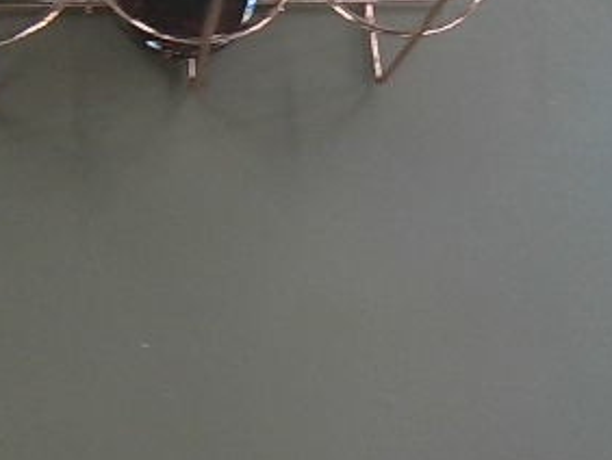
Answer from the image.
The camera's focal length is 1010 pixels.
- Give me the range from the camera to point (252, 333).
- 437 mm
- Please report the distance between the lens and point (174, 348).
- 431 mm
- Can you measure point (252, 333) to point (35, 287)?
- 92 mm
